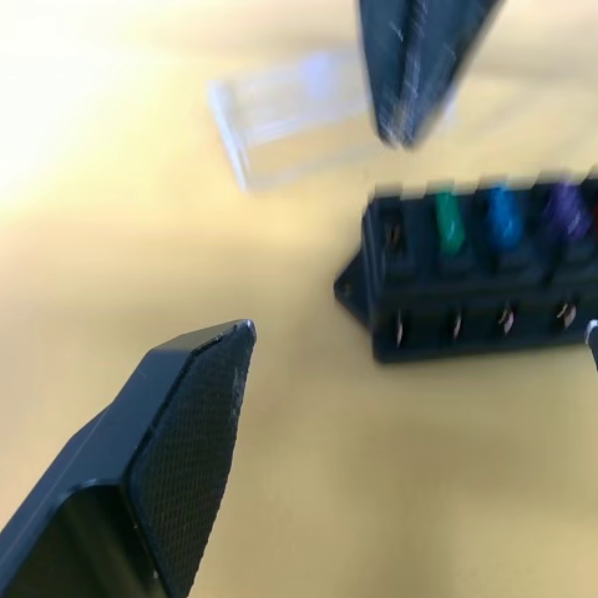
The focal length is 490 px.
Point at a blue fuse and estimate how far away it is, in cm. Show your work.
Position in the image: (503, 218)
Endpoints: (487, 221), (520, 214)
Apparent size = √((520 − 487)² + (221 − 214)²) = 34 px
Actual size ≈ 1.0 cm
Depth = focal length × actual size ÷ apparent size = 490 × 1.0 ÷ 34 = 14.4 cm
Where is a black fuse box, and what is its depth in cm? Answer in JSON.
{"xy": [426, 302], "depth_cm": 14.0}
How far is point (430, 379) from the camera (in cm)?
15.4
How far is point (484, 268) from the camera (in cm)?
13.8
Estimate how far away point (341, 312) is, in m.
0.165
